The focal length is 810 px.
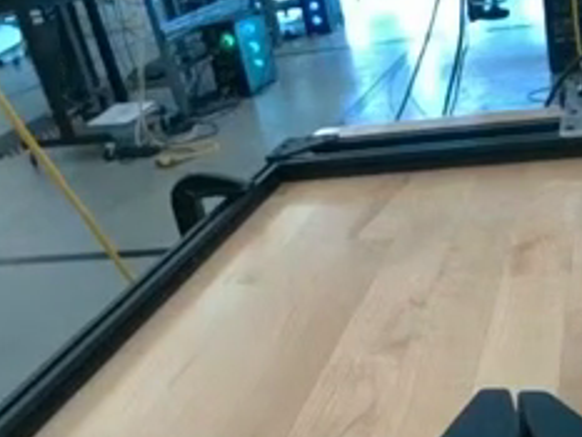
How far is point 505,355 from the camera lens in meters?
0.439

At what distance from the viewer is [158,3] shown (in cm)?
448.4

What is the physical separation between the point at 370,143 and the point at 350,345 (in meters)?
0.375

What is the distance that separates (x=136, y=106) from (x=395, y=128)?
3631mm

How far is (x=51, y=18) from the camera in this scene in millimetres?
4282

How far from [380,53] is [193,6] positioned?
1.041 metres

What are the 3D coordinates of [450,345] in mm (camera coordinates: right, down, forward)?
(94, 74, 463)

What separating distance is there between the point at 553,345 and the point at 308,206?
13.27 inches

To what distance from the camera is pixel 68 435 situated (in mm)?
478

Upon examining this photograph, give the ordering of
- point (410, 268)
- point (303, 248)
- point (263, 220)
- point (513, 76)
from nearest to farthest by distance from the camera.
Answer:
1. point (410, 268)
2. point (303, 248)
3. point (263, 220)
4. point (513, 76)

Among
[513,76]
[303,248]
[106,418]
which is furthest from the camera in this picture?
[513,76]

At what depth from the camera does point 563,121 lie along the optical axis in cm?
73.5

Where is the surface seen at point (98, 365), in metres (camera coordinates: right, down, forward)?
(-0.121, 0.097, 0.549)

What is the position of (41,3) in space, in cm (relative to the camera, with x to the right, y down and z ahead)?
(-109.2, -95.6, 402.1)

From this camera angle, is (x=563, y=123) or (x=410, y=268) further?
(x=563, y=123)

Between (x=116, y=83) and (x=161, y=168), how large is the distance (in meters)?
0.941

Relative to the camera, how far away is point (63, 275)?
2.916 metres

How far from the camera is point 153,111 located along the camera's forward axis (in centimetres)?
423.9

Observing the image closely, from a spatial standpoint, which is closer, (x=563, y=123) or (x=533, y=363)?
(x=533, y=363)

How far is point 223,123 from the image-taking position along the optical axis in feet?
13.275

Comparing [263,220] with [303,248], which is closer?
[303,248]

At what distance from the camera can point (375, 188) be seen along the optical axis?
737 mm

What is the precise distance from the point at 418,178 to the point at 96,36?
12.714 feet
